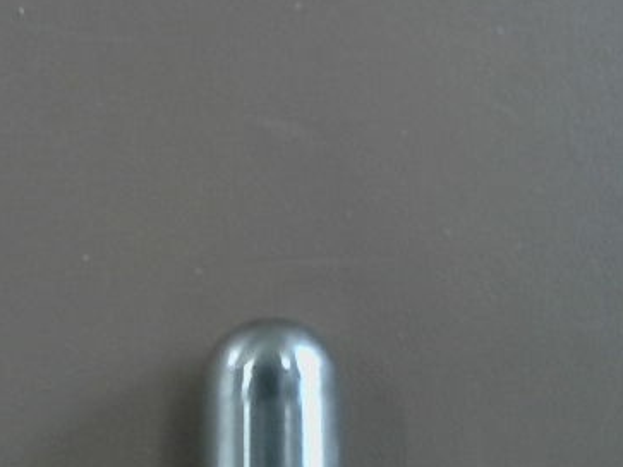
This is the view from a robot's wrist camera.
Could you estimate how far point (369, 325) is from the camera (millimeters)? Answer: 157
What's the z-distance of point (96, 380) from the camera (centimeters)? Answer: 15.4
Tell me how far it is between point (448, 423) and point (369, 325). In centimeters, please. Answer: 2.4
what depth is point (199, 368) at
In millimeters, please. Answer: 155
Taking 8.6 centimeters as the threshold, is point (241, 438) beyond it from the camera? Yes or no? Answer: yes
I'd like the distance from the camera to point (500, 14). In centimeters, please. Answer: 16.1
